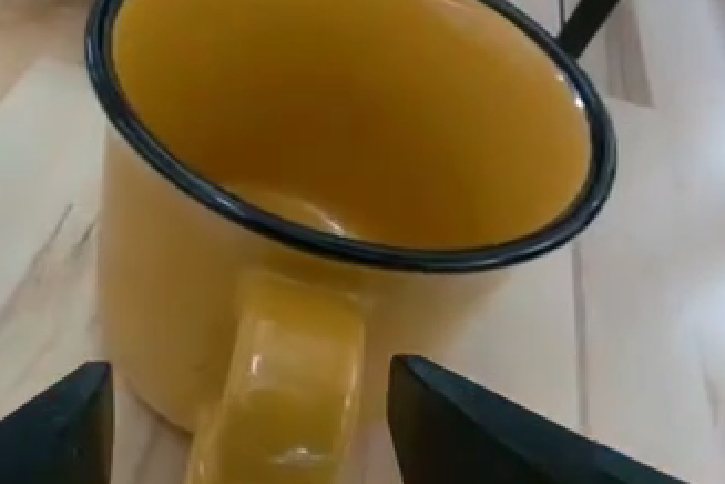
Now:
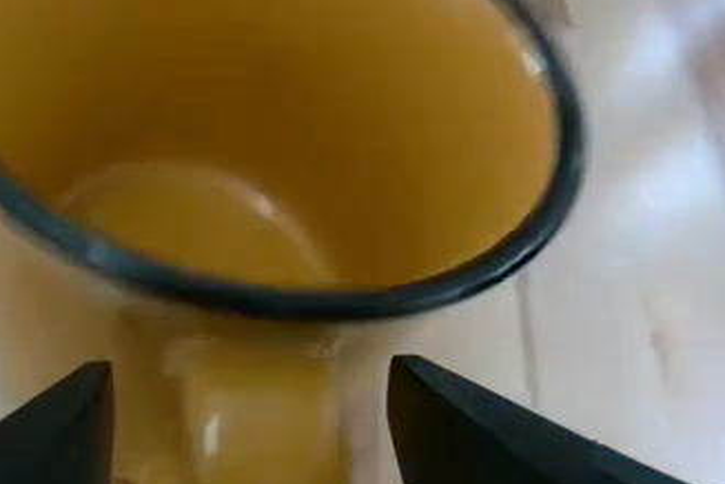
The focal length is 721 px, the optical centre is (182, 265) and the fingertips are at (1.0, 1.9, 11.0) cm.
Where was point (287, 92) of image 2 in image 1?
[377, 127]
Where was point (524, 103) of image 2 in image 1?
[567, 125]
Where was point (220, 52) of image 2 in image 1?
[323, 89]
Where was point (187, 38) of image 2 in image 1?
[297, 75]
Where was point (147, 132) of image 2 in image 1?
[256, 151]
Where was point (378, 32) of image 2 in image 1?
[455, 80]
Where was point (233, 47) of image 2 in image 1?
[335, 86]
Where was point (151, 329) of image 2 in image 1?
[229, 254]
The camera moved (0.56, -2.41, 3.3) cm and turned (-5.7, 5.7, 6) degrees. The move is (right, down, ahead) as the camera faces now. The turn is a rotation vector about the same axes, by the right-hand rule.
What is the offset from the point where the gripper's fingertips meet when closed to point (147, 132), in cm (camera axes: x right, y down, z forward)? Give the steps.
In image 1: (256, 151)
Lens distortion: small
Corrected for the turn = (256, 151) rotated by (5.7, -5.7, -6) degrees = (169, 73)
Disparity in y = 73 - 132 = -59 px
Pixels from centre = 73 - 265 = -192 px
Depth = (focal length * move down - pixels from centre * move ahead) / disparity = (721 * (-2.41) - (-192) * 3.3) / (-59) = (-1737.61 - (-633.6)) / (-59) = -1104.01 / (-59) = 18.7 cm
Right of the camera = (x - centre x) * depth / focal length = (147 - 182) * 18.7 / 721 = -0.9 cm
Down from the camera = (y - centre y) * depth / focal length = (132 - 265) * 18.7 / 721 = -3.4 cm
From the fingertips = (right, down, depth) - fingertips = (-0.9, -3.4, 18.7) - (1.0, 1.9, 11.0) = (-1.9, -5.3, 7.7) cm
Would the fingertips close on that exact spot? no
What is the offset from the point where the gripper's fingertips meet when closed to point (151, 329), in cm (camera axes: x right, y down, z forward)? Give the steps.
In image 1: (229, 254)
Lens distortion: small
Corrected for the turn = (229, 254) rotated by (5.7, -5.7, -6) degrees = (152, 181)
Disparity in y = 181 - 329 = -148 px
Pixels from centre = 181 - 265 = -84 px
Depth = (focal length * move down - pixels from centre * move ahead) / disparity = (721 * (-2.41) - (-84) * 3.3) / (-148) = (-1737.61 - (-277.2)) / (-148) = -1460.41 / (-148) = 9.9 cm
Right of the camera = (x - centre x) * depth / focal length = (151 - 182) * 9.9 / 721 = -0.4 cm
Down from the camera = (y - centre y) * depth / focal length = (329 - 265) * 9.9 / 721 = 0.9 cm
From the fingertips = (right, down, depth) - fingertips = (-0.4, 0.9, 9.9) - (1.0, 1.9, 11.0) = (-1.4, -1.0, -1.1) cm
Would the fingertips close on that exact spot? maybe
